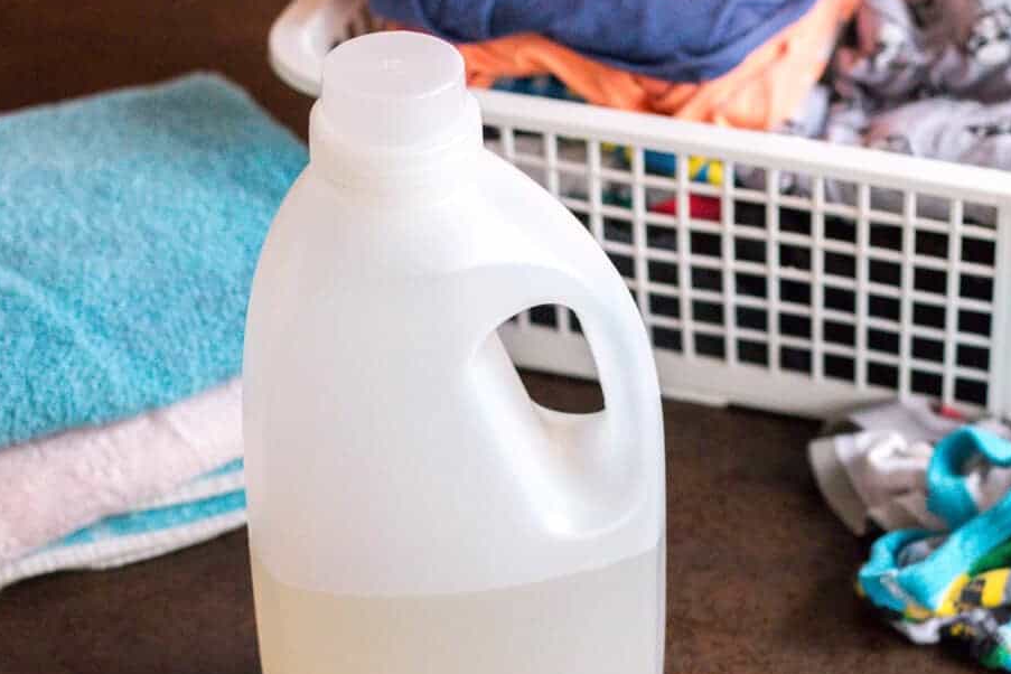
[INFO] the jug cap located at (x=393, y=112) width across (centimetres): 5.5
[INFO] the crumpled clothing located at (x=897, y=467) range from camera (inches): 46.6
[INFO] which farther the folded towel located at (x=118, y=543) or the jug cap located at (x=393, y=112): folded towel
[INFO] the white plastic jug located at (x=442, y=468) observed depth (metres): 0.968
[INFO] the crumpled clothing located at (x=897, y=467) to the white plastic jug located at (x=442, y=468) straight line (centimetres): 28.5
